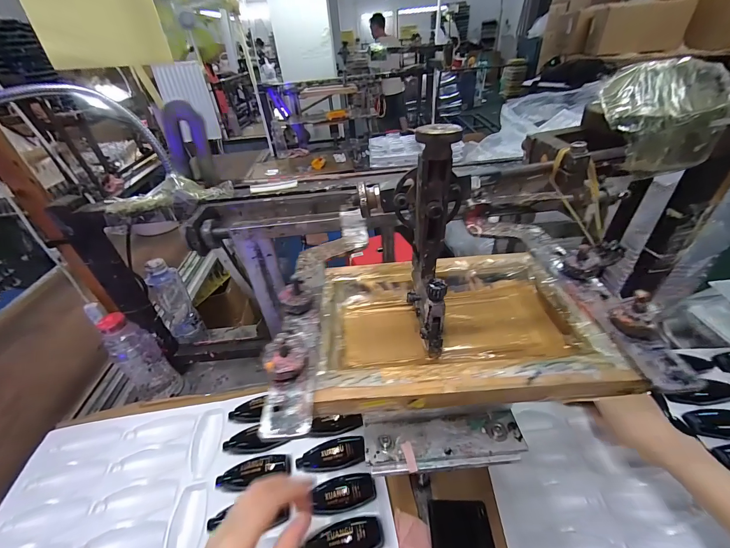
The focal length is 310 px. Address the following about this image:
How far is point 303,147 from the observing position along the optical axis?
1.949 meters

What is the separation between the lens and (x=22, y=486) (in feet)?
1.506

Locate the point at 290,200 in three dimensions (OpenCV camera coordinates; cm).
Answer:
(-10.1, -9.9, 41.5)

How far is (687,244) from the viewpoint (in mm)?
519

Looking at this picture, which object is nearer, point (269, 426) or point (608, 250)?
point (269, 426)

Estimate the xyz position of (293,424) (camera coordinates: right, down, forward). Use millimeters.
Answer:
(-47, 98, 202)

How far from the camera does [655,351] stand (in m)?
0.225

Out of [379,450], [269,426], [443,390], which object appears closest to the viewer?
[269,426]

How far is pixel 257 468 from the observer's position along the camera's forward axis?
1.504 ft

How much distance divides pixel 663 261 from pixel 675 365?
0.437 m

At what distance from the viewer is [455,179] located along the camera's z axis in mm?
232

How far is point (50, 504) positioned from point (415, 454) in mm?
551

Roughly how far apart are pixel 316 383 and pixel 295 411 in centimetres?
2.5

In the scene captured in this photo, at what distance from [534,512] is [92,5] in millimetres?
730

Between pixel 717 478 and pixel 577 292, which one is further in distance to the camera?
pixel 717 478

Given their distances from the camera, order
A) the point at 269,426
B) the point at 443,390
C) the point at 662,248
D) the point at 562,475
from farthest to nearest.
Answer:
1. the point at 662,248
2. the point at 562,475
3. the point at 443,390
4. the point at 269,426

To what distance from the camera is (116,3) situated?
28.7cm

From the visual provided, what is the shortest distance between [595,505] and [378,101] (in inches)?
76.24

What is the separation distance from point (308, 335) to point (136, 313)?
1.447 ft

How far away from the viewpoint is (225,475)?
17.91 inches

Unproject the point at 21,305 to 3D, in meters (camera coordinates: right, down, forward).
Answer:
(-1.056, 0.095, 0.948)

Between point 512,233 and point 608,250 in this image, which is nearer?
point 512,233

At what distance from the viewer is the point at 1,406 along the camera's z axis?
68.3 centimetres
